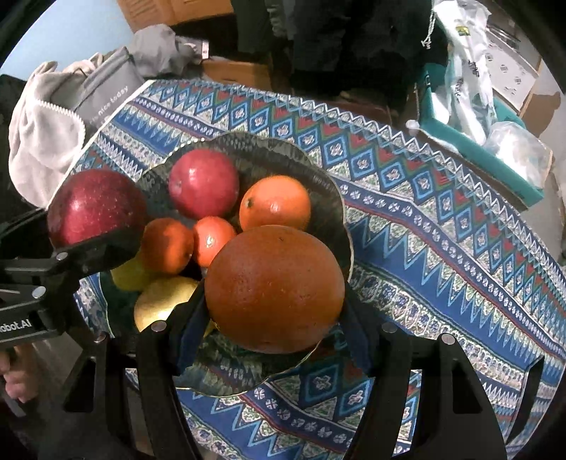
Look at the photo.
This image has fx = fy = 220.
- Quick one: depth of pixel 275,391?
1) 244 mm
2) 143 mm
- 2)
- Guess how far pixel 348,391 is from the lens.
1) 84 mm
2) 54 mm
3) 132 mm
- 3)
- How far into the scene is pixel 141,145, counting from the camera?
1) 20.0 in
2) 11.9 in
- 2)
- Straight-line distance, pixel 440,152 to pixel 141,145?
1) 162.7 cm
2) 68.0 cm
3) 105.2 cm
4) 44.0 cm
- 4)
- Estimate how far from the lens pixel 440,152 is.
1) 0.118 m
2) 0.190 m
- 2)
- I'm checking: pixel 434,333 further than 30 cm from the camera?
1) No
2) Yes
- 1)
